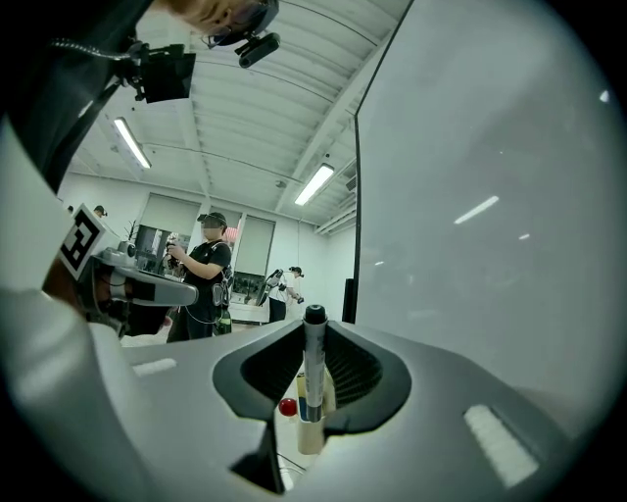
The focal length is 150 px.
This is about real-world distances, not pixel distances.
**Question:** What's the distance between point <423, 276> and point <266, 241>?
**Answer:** 375.6 centimeters

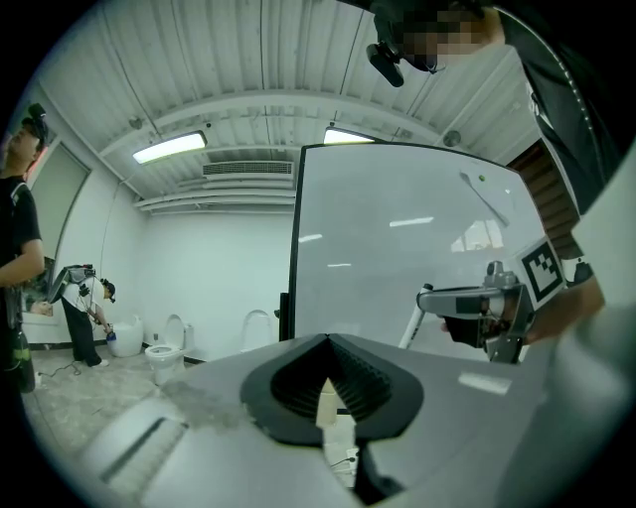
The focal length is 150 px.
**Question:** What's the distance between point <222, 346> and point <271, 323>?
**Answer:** 82.6 centimeters

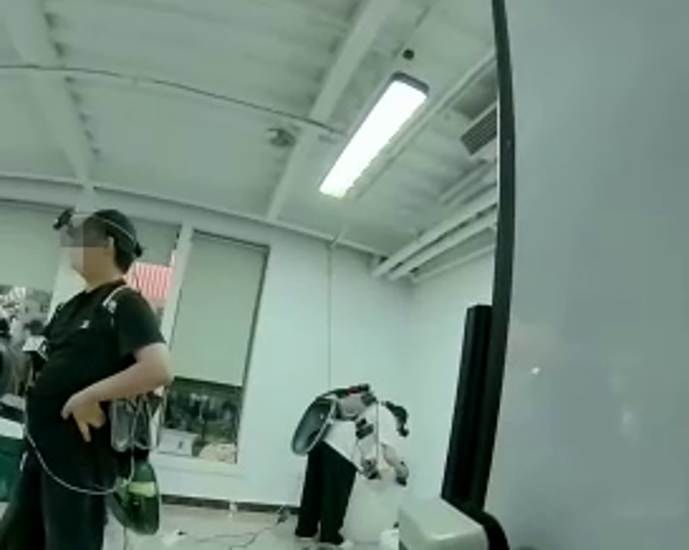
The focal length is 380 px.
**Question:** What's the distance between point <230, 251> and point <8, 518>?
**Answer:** 313.9 centimeters

